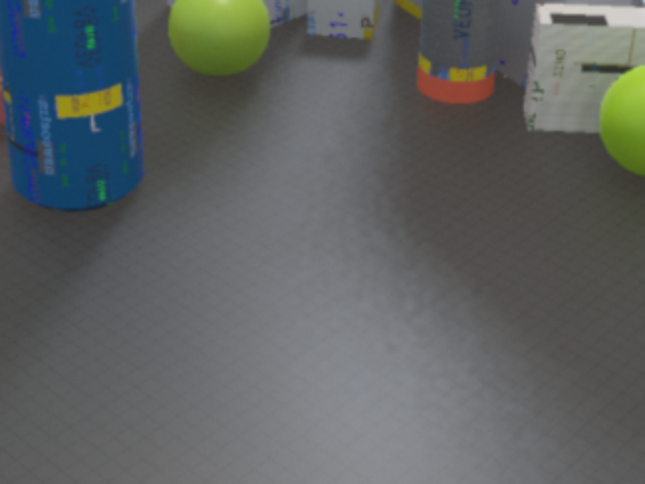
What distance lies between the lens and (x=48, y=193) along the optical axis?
0.65m

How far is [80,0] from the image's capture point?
1.959 ft

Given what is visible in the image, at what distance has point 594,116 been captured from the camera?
2.447ft

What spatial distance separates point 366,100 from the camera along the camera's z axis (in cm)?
78.2
